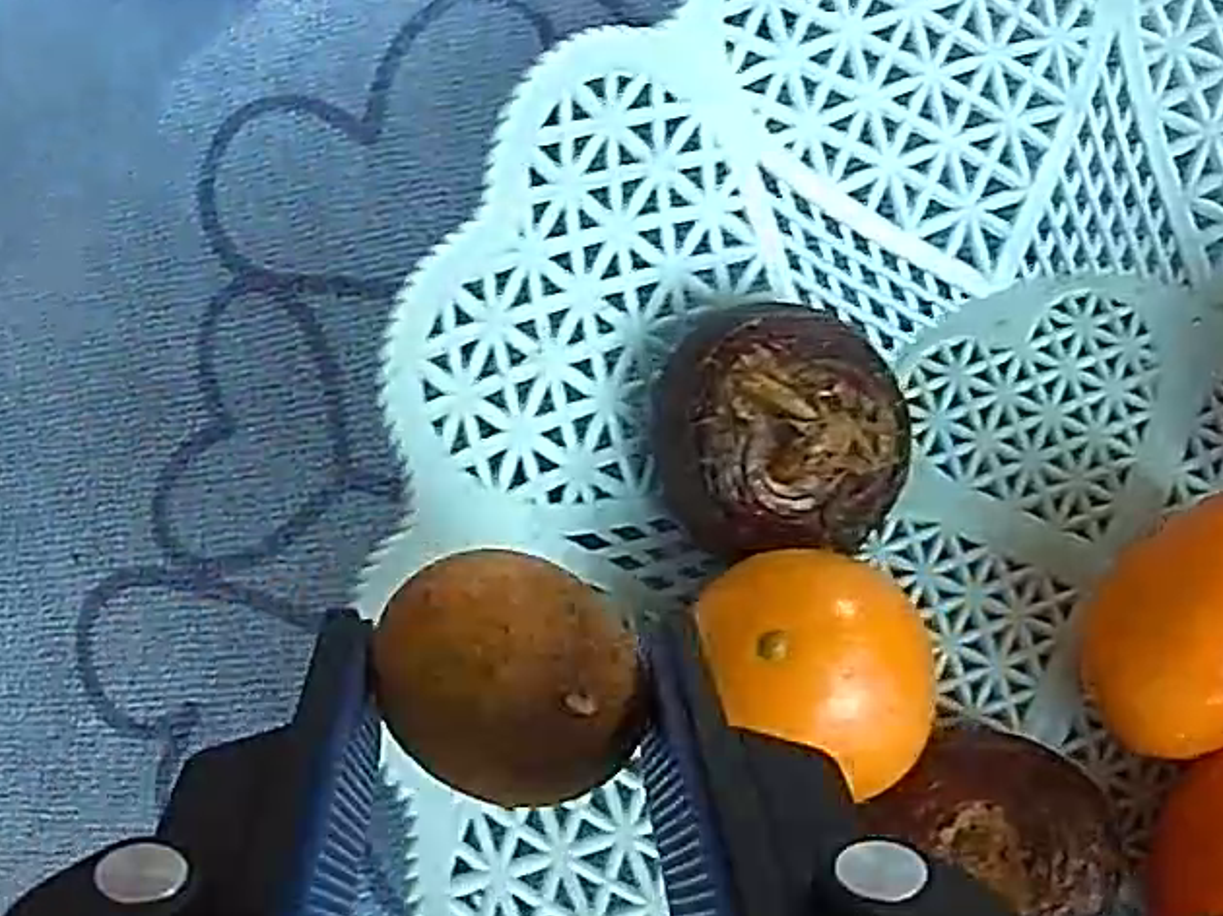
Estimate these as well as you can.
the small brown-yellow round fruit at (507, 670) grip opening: 3 centimeters.
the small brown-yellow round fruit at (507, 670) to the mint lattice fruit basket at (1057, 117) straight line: 14 centimeters.
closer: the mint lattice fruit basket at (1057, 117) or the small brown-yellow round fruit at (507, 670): The small brown-yellow round fruit.
